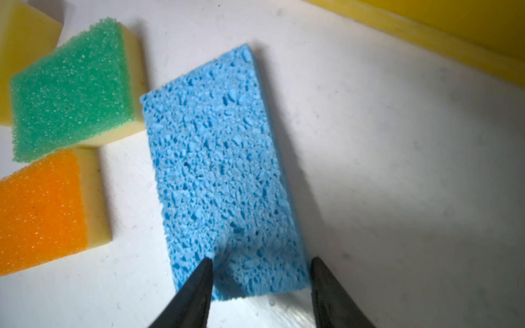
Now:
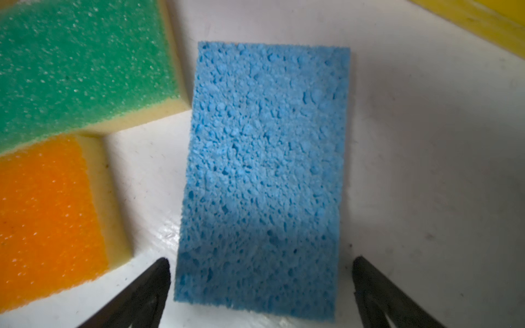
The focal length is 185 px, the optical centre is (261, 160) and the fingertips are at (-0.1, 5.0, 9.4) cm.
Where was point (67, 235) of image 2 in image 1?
[63, 220]
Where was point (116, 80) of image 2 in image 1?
[93, 109]
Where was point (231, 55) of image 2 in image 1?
[163, 95]
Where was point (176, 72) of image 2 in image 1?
[134, 99]
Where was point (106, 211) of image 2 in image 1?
[92, 204]
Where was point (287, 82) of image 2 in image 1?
[207, 95]
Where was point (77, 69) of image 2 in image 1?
[72, 101]
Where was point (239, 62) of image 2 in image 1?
[171, 97]
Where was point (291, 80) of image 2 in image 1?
[211, 92]
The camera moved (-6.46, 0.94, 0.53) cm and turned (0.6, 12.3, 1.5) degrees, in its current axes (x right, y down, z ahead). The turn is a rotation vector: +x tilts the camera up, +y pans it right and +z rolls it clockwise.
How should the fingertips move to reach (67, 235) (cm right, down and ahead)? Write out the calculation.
Same point in image 1: (63, 220)
Lens distortion: small
Corrected for the turn = (63, 220) rotated by (-0.6, -12.3, -1.5) degrees = (-49, 250)
Parallax in x = -49 − 67 = -116 px
Pixels from centre = -49 − 261 = -310 px
Depth = (focal length × move right − pixels from centre × move ahead) ÷ parallax = (185 × (-6.46) − (-310) × 0.53) ÷ (-116) = (-1195.1 − (-164.3)) ÷ (-116) = -1030.8 ÷ (-116) = 8.9 cm
Right of the camera ≈ -9.4 cm
Down from the camera ≈ 3.4 cm
From the fingertips = (right, down, depth) − fingertips = (-9.4, 3.4, 8.9) − (-0.1, 5.0, 9.4) = (-9.3, -1.6, -0.5) cm
Would the fingertips close on that exact spot? no
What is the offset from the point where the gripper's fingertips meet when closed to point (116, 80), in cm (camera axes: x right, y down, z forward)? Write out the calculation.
Same point in image 1: (93, 109)
Lens distortion: small
Corrected for the turn = (93, 109) rotated by (-0.6, -12.3, -1.5) degrees = (0, 104)
Parallax in x = 0 − 116 = -116 px
Pixels from centre = 0 − 261 = -261 px
Depth = (focal length × move right − pixels from centre × move ahead) ÷ parallax = (185 × (-6.46) − (-261) × 0.53) ÷ (-116) = (-1195.1 − (-138.33)) ÷ (-116) = -1056.77 ÷ (-116) = 9.1 cm
Right of the camera ≈ -7.2 cm
Down from the camera ≈ -3.7 cm
From the fingertips = (right, down, depth) − fingertips = (-7.2, -3.7, 9.1) − (-0.1, 5.0, 9.4) = (-7.1, -8.7, -0.3) cm
Would the fingertips close on that exact spot? no
